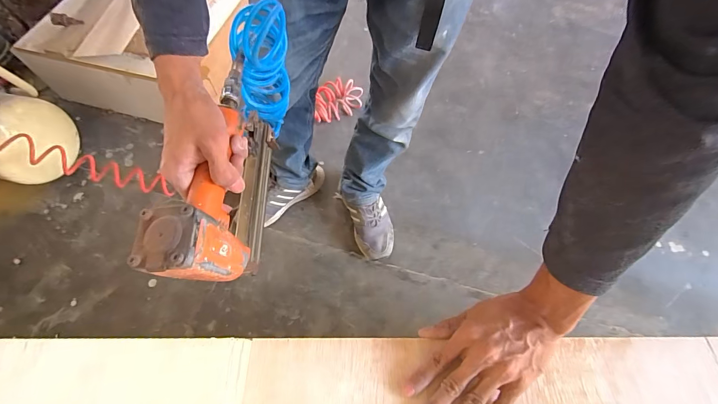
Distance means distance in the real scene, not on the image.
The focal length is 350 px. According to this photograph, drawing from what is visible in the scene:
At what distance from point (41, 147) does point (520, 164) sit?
1.347m

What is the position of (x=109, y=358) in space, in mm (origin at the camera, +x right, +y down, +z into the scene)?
(-276, 173, 382)

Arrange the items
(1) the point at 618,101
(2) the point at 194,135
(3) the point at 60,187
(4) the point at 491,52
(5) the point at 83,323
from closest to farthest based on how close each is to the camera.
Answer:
(1) the point at 618,101 → (2) the point at 194,135 → (5) the point at 83,323 → (3) the point at 60,187 → (4) the point at 491,52

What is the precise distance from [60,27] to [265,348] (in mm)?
1171

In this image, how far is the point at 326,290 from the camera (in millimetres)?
914

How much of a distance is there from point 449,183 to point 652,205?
0.800 metres

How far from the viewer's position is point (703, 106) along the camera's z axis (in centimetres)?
21.3

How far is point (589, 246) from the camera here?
0.295 m

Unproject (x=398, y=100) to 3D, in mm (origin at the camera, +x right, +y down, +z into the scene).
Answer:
(72, -184, 627)

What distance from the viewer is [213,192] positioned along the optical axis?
1.166 feet

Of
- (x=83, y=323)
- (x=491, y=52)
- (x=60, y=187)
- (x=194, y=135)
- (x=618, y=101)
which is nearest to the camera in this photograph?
(x=618, y=101)

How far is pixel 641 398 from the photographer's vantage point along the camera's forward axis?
348mm

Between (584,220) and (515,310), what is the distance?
118mm

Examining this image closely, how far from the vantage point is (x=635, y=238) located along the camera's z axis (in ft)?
0.892

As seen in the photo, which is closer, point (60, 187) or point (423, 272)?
point (423, 272)

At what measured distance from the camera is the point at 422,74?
0.579m

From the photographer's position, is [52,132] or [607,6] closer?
[52,132]

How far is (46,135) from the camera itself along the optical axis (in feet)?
2.930

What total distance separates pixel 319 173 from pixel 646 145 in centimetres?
84.6

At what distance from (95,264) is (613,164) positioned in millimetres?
1143

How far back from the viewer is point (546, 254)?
337mm

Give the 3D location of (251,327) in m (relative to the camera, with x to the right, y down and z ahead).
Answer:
(-0.268, 0.314, 0.862)

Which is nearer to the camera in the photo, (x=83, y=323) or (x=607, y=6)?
(x=83, y=323)
